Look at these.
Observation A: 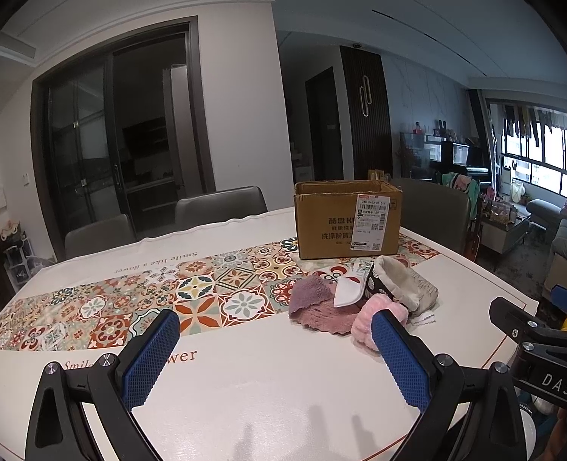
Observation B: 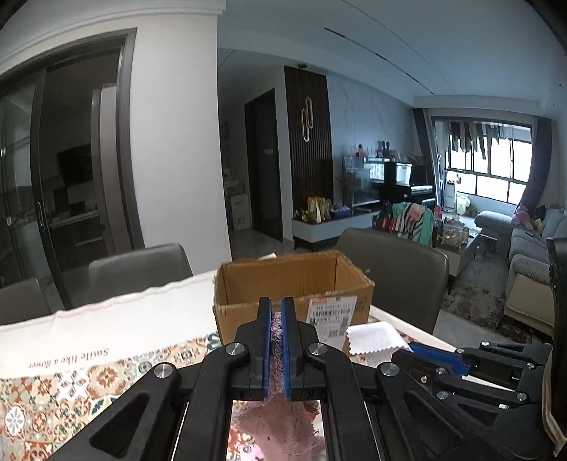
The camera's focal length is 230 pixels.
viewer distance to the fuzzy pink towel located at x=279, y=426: 0.10 m
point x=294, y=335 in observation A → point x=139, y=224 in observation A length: 3.65 m
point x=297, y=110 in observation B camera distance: 2.55 m
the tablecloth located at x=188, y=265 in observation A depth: 0.56 m
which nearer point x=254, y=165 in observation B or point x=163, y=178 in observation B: point x=163, y=178 in observation B
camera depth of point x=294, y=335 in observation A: 0.31 m
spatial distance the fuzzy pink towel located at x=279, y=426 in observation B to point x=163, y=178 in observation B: 1.47 m
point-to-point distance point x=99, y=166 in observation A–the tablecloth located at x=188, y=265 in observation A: 1.59 m
